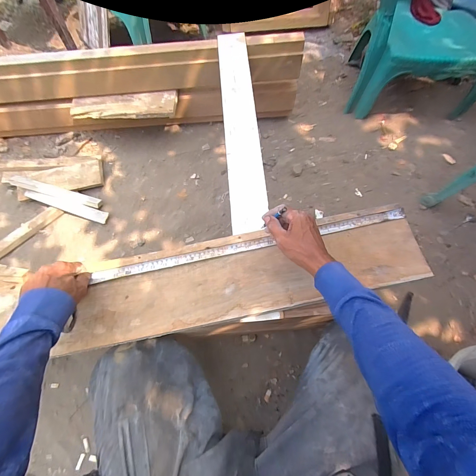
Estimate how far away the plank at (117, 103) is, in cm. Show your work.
Edges: (70, 108), (177, 104)
True span ≈ 38.1 cm
Span in pixels = sqrt((177 - 70)^2 + (108 - 104)^2) = 107 px
Focal length ≈ 270 px
Depth = focal length * true span / span in pixels = 270 * 38.1 / 107 = 96.1 cm
